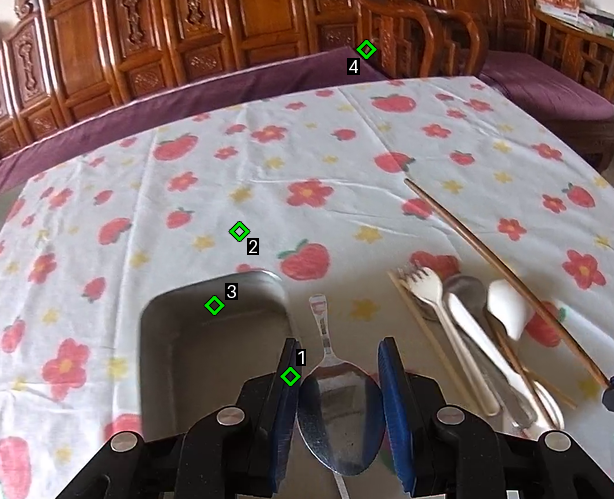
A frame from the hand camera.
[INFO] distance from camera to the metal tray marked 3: 29.8 cm.
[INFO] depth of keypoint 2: 39.2 cm.
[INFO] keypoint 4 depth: 103.6 cm.
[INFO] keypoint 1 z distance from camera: 10.4 cm.
